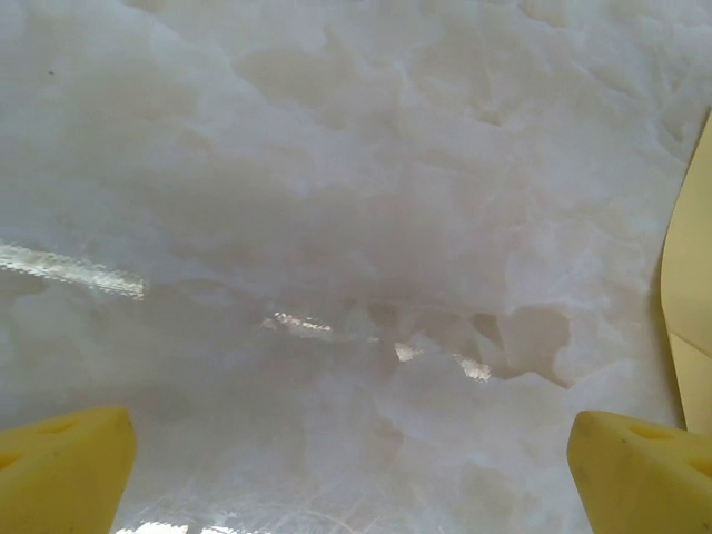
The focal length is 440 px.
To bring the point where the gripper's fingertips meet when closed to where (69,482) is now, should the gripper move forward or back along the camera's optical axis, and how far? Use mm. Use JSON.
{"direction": "back", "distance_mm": 19}

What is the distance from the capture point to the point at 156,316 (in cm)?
11.5

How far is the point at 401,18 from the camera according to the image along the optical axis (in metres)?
0.14

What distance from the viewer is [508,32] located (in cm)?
15.1

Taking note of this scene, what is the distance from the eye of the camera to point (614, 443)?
7.9 cm

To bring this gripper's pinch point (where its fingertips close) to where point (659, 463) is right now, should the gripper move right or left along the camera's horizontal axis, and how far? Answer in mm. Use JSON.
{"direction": "right", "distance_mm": 48}

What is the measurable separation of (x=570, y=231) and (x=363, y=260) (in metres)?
0.08

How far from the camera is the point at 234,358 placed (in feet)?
0.40

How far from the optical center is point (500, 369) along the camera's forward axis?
0.15 meters

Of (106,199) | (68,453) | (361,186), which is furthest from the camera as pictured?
(361,186)

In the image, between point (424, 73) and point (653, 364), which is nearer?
point (424, 73)

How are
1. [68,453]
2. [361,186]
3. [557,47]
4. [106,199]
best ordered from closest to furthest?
[68,453] → [106,199] → [361,186] → [557,47]

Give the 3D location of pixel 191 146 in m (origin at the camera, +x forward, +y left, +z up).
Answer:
(0.119, 0.043, 0.034)

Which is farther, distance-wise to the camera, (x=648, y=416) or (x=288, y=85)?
(x=648, y=416)

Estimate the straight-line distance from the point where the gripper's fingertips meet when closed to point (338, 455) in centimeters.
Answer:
4.0

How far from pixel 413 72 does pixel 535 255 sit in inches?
2.90

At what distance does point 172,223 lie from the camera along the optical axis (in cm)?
11.7

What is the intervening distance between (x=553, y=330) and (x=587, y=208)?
47 millimetres

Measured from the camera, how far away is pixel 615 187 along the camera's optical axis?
163mm

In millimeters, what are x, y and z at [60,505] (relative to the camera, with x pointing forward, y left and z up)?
(72, 48, -39)

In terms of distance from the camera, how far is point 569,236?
0.16 meters

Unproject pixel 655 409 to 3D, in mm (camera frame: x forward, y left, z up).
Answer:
(165, -117, -53)

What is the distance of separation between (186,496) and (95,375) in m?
0.04

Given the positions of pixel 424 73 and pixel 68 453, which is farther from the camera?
pixel 424 73

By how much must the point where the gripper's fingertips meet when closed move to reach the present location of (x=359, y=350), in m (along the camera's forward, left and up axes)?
(0.038, -0.002, 0.010)

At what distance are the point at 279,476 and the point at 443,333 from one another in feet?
0.21
